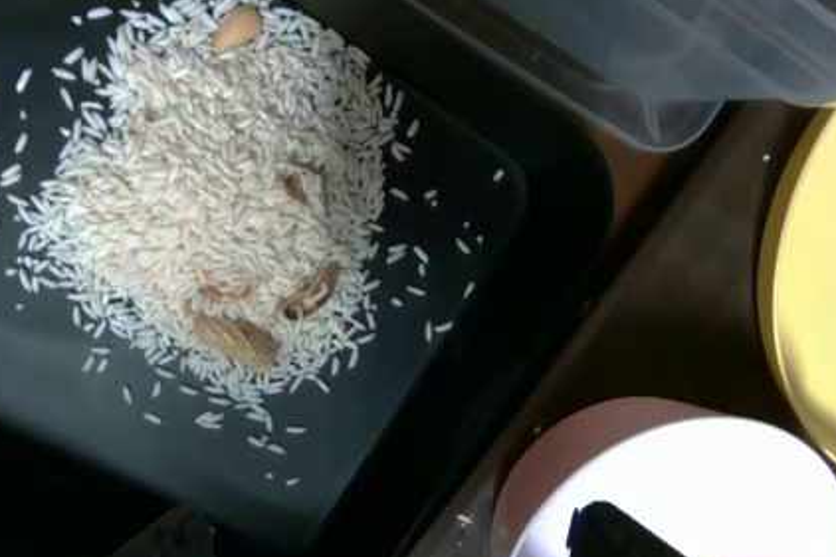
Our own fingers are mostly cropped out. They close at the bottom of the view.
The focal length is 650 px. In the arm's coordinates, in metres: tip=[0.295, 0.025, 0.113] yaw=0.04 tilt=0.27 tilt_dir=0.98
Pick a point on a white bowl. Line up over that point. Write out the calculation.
White bowl: at (714, 478)
Spot straight below the gripper: (325, 329)
Gap right in the image ~ 0.135 m
Gap up in the image ~ -0.055 m
Image right, in the arm's axes = (cos(yaw), sin(yaw)) = (cos(0.04), sin(0.04)) = (0.999, 0.040)
Image up, in the arm's axes = (-sin(yaw), cos(yaw)) = (-0.040, 0.999)
Move = gap right * image right + gap up * image up = 0.135 * (0.999, 0.040) + (-0.055) * (-0.040, 0.999) = (0.137, -0.050) m
Goal = tip + move = (0.295, 0.025) + (0.137, -0.050) = (0.432, -0.025) m
Distance to move = sqrt(0.137**2 + (-0.050)**2) = 0.146 m
Lined up already (within 0.02 m)? 0.146 >= 0.02, so no
